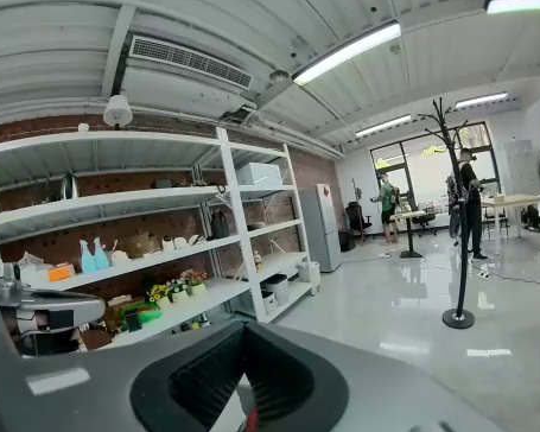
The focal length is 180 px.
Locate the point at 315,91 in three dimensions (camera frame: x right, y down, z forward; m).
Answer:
(0.712, -1.903, 2.524)

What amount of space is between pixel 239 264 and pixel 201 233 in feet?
2.022

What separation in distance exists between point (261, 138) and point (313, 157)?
1.888m

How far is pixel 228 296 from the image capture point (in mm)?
1197

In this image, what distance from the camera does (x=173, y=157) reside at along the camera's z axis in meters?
1.444

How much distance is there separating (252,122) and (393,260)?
302.9cm

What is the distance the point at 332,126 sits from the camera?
3588mm

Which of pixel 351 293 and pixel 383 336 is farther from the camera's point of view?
pixel 351 293

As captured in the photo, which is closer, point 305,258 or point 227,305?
point 227,305

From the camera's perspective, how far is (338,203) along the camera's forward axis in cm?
507.9

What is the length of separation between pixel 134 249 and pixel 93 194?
645mm

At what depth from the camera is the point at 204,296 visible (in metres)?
1.196

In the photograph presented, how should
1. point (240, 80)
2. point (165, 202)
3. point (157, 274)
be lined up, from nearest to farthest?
point (165, 202) → point (157, 274) → point (240, 80)

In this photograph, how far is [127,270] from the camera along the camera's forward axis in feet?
2.451

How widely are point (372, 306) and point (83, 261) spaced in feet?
7.562

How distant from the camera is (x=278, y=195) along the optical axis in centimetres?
295.3

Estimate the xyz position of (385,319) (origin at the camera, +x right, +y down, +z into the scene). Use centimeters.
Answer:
(102.6, 85.6, 127.4)

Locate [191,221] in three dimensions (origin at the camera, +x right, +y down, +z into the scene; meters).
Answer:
(-0.798, 0.042, 1.725)

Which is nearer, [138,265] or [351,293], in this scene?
[138,265]

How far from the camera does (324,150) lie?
420.0 centimetres

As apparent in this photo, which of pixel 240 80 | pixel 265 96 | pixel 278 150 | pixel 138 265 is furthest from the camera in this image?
pixel 278 150

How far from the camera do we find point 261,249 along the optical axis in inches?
94.58

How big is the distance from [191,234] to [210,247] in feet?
2.180
